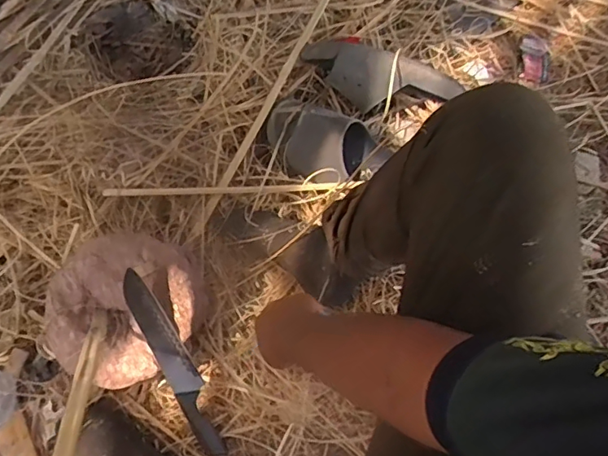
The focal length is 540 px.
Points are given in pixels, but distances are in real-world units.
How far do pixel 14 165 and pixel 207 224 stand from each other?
33.8 centimetres

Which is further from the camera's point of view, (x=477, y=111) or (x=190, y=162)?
(x=190, y=162)

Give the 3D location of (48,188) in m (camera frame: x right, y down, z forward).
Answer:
(-0.411, -0.063, 0.856)

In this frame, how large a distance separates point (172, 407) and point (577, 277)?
1.913 ft

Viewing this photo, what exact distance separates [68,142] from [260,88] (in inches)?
13.07

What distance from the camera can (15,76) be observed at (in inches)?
35.79

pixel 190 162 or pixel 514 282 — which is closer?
pixel 514 282

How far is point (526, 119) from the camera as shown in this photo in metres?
0.431

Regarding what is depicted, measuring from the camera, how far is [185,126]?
855 mm

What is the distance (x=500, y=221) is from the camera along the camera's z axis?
42.4 cm

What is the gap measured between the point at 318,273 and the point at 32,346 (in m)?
0.437

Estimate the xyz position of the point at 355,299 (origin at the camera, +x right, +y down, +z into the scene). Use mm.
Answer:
(81, 113, 852)

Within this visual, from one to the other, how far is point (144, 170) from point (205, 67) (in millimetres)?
203

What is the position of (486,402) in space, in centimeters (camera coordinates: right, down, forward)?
(10.0, 9.6, 29.7)

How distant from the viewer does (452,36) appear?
1.011 metres

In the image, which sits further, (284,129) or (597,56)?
(597,56)

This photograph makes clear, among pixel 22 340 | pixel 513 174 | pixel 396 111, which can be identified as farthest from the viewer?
pixel 396 111

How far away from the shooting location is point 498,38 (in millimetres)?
1013

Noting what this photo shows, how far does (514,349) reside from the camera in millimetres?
310

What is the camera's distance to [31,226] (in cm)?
86.4

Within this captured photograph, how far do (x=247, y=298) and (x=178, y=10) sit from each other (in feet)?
1.862

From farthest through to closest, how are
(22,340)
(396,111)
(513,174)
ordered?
(396,111) > (22,340) > (513,174)

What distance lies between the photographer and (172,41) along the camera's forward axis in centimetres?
101.4
